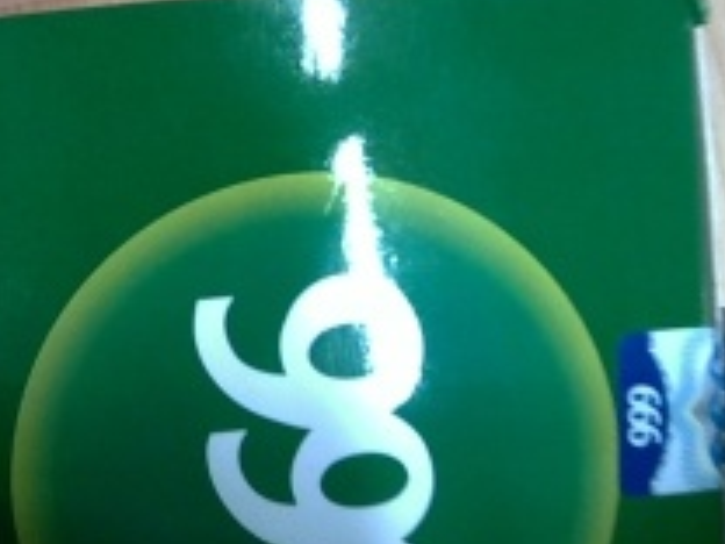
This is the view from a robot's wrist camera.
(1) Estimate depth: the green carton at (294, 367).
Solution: Roughly 2.5 inches
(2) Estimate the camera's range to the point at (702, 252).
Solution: Roughly 2.9 inches
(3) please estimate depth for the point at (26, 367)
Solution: Roughly 2.3 inches
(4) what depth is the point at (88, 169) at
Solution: Roughly 2.2 inches
